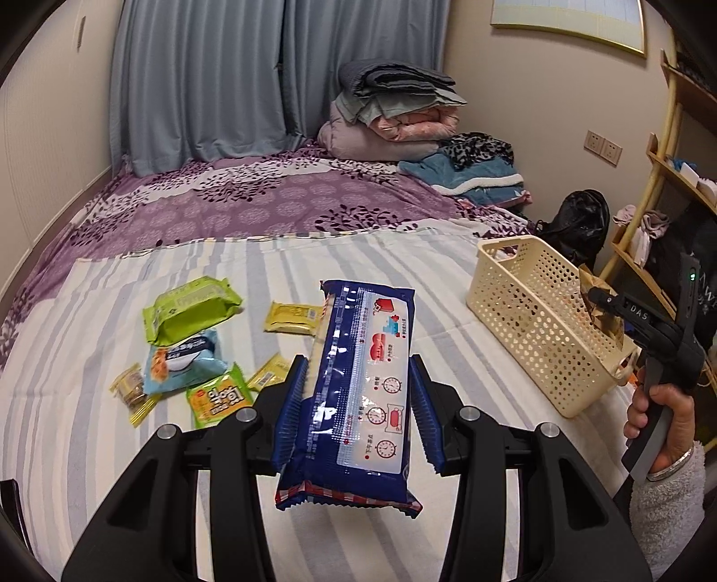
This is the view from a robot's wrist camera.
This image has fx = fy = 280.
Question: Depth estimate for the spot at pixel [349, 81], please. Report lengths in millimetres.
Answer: 989 millimetres

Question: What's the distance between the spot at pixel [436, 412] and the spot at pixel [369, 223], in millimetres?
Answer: 744 millimetres

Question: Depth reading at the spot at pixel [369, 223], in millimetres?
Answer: 781 millimetres

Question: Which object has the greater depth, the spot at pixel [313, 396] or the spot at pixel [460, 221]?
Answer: the spot at pixel [460, 221]

